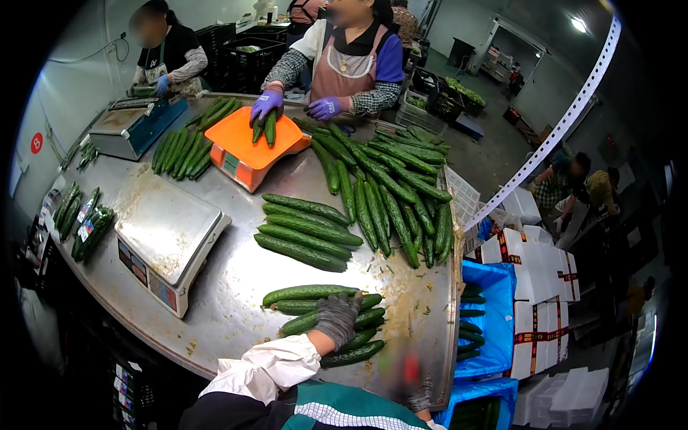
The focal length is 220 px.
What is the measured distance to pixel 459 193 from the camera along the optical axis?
1.179 meters

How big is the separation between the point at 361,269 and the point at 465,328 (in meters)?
0.629

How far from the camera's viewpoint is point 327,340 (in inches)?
14.44

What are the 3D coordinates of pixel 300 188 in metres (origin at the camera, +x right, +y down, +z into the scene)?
(-0.138, -0.092, 0.695)

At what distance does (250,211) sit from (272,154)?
182 mm

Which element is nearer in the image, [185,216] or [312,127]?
[185,216]

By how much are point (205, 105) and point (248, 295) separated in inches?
38.19

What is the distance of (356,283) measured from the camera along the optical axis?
22.35 inches

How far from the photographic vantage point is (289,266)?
0.566 metres

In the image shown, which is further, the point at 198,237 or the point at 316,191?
the point at 316,191

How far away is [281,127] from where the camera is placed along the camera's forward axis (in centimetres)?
65.2

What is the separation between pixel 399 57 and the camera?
0.674 metres

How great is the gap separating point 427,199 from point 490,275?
0.460 meters

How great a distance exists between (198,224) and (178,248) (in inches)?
3.07

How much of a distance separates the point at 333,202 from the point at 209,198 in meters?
0.408

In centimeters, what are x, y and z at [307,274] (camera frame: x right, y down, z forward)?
(-9.7, 15.3, 55.9)

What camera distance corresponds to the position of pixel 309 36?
660 millimetres

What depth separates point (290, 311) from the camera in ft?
1.579

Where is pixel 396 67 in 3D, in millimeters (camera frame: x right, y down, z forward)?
(207, -585, 703)

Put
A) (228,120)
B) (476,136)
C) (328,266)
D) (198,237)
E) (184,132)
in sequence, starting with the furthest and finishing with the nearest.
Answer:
(476,136) → (184,132) → (228,120) → (328,266) → (198,237)

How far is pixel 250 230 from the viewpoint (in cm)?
59.2

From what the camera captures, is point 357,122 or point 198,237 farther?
point 357,122

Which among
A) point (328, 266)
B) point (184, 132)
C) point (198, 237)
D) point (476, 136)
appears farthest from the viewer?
point (476, 136)
